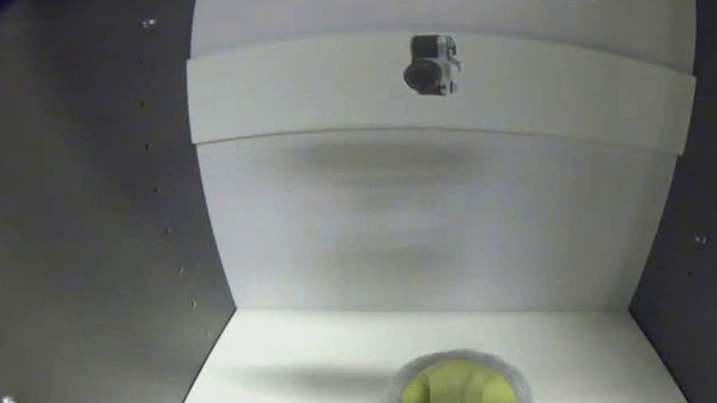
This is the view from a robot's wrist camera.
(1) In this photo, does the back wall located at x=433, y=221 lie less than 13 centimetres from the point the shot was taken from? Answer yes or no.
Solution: no
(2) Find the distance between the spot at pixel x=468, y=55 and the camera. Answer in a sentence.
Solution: In camera coordinates, the spot at pixel x=468, y=55 has a depth of 22.3 centimetres.
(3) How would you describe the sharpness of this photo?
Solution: Rather soft and slightly blurry
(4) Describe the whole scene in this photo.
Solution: The view looks into a mostly empty, box-like space with dark side panels and a pale back and floor. A small black-and-silver object resembling a camera is near the top, against a pale horizontal band. At the bottom edge, a rounded yellow-green object with a grey fuzzy-looking border is partly in view.
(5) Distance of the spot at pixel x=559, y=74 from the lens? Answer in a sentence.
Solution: The picture puts the spot at pixel x=559, y=74 at a depth of 21.6 centimetres.
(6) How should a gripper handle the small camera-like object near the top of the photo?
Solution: Grip it gently by its body and avoid pressing on the round lens-like part.
